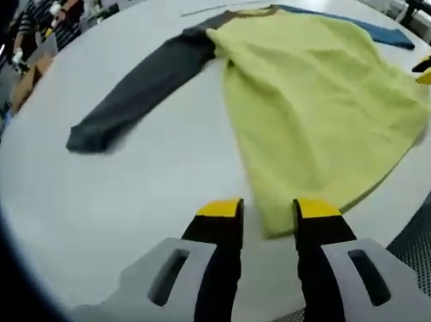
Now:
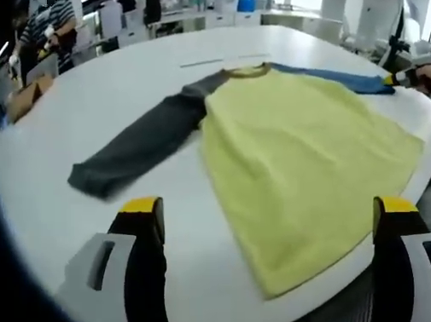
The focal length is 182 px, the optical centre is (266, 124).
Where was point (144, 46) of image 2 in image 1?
[144, 4]
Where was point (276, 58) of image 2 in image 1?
[284, 2]
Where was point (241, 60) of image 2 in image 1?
[247, 5]
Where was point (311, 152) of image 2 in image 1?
[324, 87]
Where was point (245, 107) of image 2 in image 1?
[250, 42]
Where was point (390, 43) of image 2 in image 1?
[407, 1]
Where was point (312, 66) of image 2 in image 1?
[322, 10]
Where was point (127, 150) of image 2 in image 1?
[123, 96]
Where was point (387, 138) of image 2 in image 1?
[405, 84]
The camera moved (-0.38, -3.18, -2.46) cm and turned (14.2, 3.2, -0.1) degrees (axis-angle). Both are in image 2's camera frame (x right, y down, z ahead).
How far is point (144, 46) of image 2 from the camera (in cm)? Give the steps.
Same point in image 1: (144, 4)
Lens distortion: too large to triangulate
Depth ≈ 68.8 cm
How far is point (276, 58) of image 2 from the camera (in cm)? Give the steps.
Same point in image 1: (284, 2)
Lens distortion: too large to triangulate
Depth ≈ 54.5 cm
